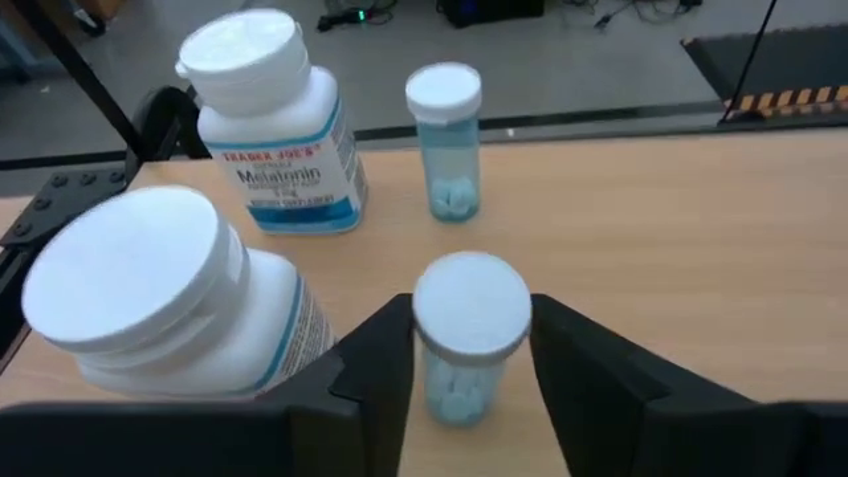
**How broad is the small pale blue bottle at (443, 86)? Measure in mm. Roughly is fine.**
Something like 22 millimeters.

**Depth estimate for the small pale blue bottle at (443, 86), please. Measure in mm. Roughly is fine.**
It's about 147 millimeters away.

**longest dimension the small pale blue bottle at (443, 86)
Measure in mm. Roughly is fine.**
64 millimeters or so.

